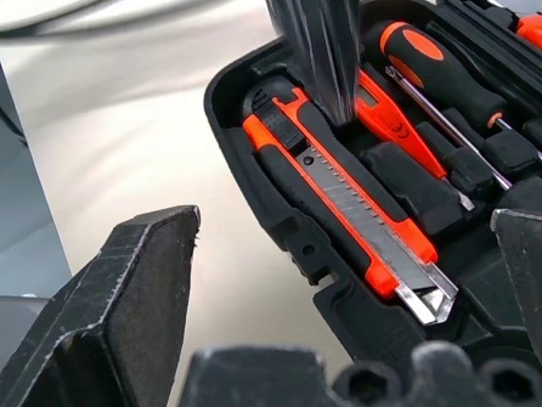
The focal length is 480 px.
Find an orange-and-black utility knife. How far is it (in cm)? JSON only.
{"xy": [351, 212], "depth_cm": 20.2}
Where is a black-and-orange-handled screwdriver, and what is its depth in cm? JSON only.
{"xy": [449, 78], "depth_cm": 23.8}
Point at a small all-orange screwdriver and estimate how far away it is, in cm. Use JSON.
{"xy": [388, 119], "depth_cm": 23.0}
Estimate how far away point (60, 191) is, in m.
0.256
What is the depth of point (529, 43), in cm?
23.5
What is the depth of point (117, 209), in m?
0.245
